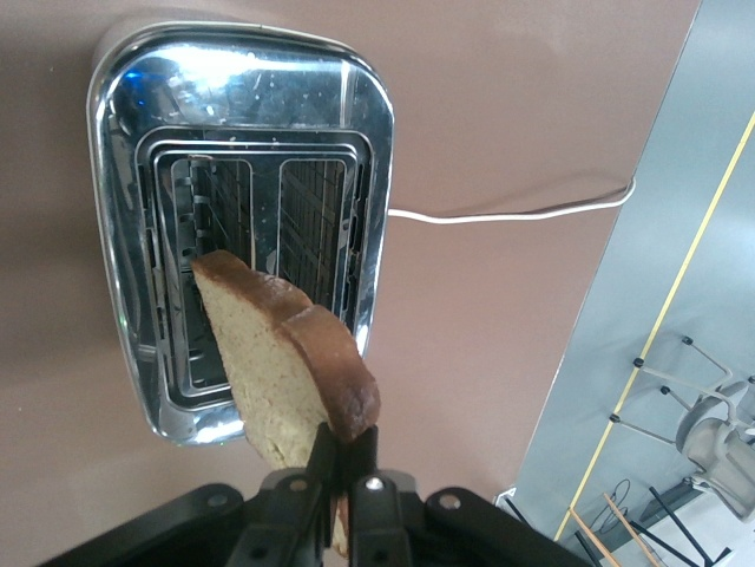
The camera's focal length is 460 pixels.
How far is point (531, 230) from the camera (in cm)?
63.0
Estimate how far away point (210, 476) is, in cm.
57.0
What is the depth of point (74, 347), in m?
0.413
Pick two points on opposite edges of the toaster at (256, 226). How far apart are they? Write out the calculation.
Actual span ~ 15.2 cm
Opposite edges: (101, 240), (385, 216)
Apparent span = sqrt((385 - 101)**2 + (240 - 216)**2) = 285 px
